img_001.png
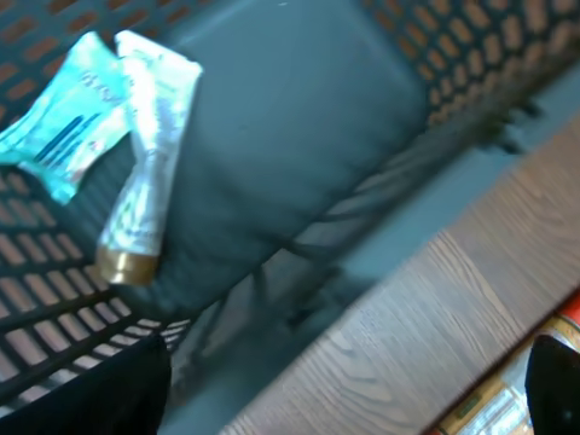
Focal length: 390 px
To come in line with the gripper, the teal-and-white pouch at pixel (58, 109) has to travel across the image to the right.
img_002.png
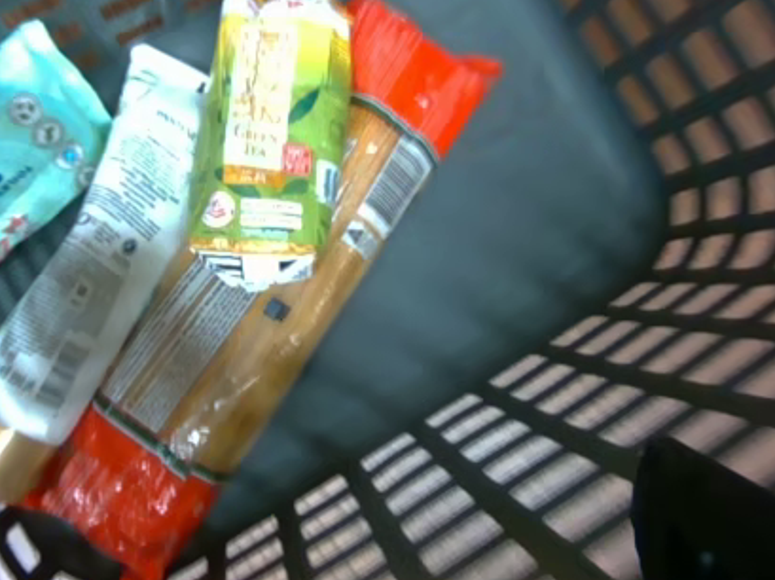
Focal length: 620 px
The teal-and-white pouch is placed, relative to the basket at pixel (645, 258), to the left in this shot.
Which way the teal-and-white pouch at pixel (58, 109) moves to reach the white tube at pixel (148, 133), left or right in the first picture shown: right.
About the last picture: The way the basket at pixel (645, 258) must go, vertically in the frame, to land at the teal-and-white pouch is up.
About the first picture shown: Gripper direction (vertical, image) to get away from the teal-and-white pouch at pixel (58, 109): down.
